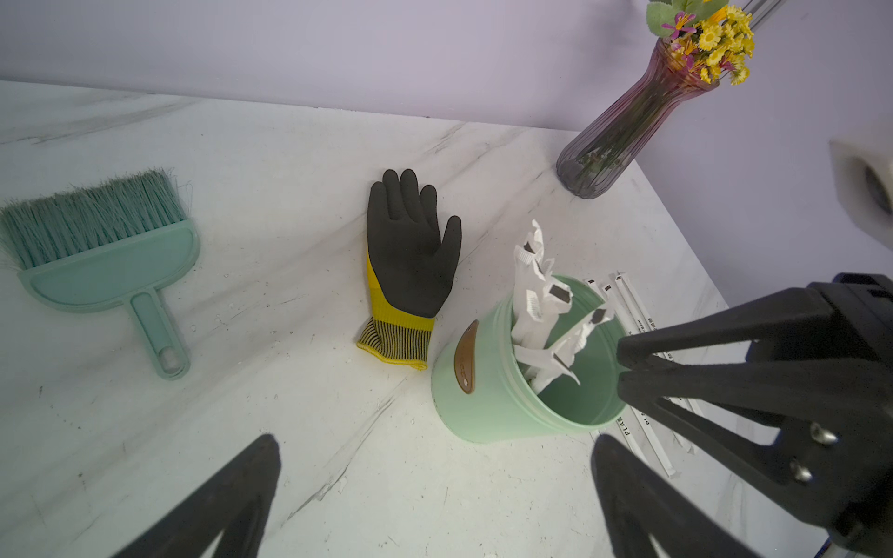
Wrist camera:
**Question:** If I crop the image to keep only what lies left of the gripper, will the green hand brush at (100, 245) still be in the crop?
**Answer:** yes

**Question:** Does hugging the right side of the frame give less or more clearance from the green hand brush at (100, 245) than hugging the left side?
**Answer:** more

